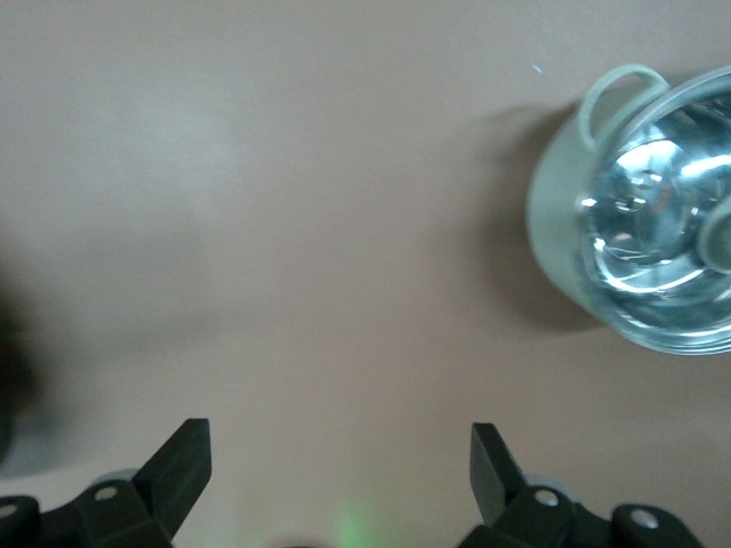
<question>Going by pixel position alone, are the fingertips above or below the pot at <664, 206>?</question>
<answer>The fingertips appear below the pot at <664, 206> in the image.</answer>
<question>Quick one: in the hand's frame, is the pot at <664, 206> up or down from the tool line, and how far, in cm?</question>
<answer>You'd move 11.1 cm up.</answer>
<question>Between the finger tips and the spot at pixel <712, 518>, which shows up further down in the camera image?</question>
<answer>The spot at pixel <712, 518> is further down in the camera image.</answer>
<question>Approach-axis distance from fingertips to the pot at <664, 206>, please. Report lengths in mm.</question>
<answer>Around 290 mm forward.</answer>
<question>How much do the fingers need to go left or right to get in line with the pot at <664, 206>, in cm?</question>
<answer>30.8 cm right, roughly.</answer>
